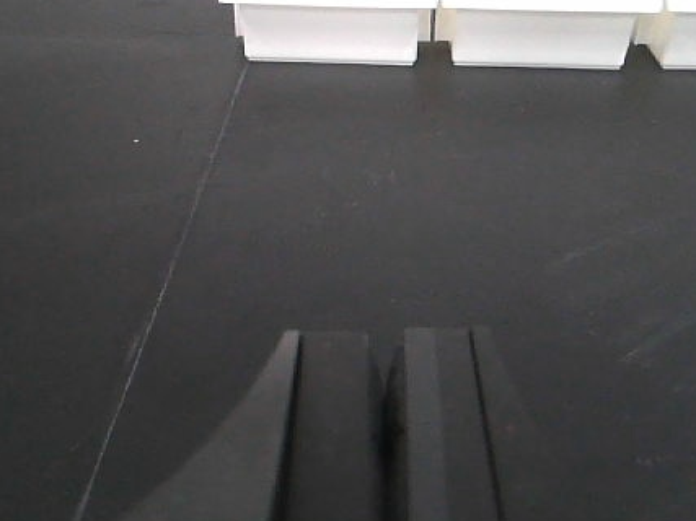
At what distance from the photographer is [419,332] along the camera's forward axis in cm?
10.8

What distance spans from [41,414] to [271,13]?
356mm

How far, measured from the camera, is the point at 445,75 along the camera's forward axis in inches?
23.06

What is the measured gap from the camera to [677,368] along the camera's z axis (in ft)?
1.11

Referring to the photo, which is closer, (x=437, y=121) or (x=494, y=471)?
(x=494, y=471)

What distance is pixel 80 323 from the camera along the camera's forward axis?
364mm

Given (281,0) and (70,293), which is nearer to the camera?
(70,293)

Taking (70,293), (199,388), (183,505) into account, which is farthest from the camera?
(70,293)

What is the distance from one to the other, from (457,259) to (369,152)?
0.391 feet

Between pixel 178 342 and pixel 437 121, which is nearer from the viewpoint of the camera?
pixel 178 342

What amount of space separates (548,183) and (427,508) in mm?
403

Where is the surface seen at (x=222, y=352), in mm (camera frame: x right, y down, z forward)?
(-53, 38, 348)

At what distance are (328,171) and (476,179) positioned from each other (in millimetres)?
87

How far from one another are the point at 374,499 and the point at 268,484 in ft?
0.04

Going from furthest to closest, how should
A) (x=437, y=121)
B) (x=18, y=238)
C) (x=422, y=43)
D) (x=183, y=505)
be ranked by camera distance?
1. (x=422, y=43)
2. (x=437, y=121)
3. (x=18, y=238)
4. (x=183, y=505)

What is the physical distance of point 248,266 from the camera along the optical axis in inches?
15.63

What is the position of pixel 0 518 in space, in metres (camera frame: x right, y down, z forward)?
(-0.115, 0.085, 0.284)

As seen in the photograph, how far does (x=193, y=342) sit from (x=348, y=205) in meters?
0.13

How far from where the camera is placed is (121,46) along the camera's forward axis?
62.5 centimetres

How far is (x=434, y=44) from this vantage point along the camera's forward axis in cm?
63.7

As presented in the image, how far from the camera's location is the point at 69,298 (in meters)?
0.38

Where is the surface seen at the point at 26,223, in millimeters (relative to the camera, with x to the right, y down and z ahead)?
(-166, -20, 427)

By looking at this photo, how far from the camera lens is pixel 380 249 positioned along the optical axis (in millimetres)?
409
